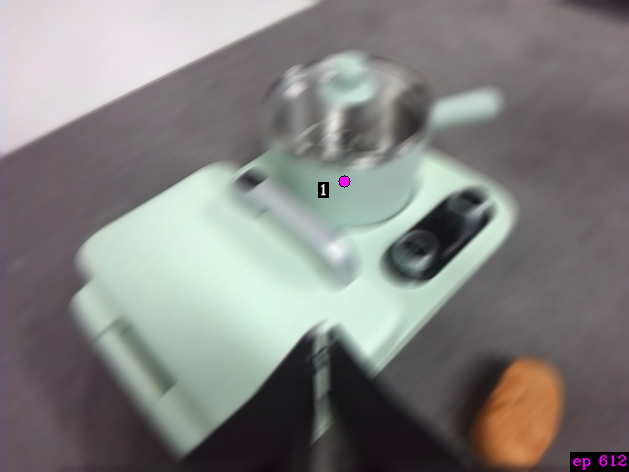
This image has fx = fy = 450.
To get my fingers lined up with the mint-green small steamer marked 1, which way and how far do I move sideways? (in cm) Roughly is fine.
Right by 2 cm
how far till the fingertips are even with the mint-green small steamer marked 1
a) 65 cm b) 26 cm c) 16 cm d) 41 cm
b
